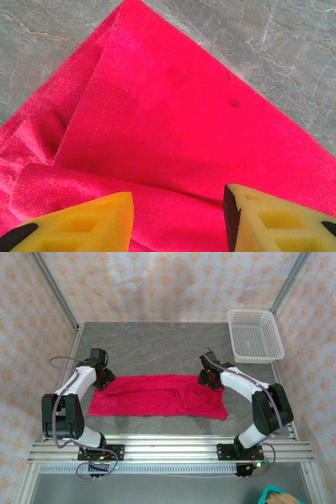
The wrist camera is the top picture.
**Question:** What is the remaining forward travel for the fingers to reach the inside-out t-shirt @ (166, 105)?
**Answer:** roughly 5.9 cm

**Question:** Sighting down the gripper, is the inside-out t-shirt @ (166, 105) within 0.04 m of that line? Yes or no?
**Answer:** yes

